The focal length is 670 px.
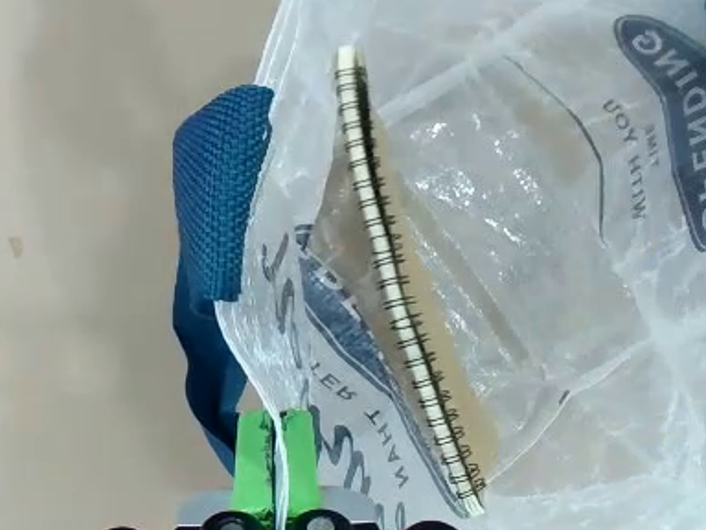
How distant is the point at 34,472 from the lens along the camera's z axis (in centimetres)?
34.6

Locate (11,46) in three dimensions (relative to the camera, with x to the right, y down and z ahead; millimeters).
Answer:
(-211, -140, 365)

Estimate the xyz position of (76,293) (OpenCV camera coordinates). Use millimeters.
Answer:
(-160, 16, 363)

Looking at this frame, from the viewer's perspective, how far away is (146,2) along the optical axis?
0.389 meters

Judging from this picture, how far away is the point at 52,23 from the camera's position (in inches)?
14.69

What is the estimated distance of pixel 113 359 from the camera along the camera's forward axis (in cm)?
36.5

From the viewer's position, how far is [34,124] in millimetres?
365

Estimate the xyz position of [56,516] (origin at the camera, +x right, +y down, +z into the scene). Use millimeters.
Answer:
(-174, 148, 346)

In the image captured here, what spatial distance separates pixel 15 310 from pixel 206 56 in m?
0.194

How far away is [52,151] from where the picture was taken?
1.203 feet

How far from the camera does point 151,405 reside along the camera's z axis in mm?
368

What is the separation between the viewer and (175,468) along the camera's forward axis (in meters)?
0.367

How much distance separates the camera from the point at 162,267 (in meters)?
0.377
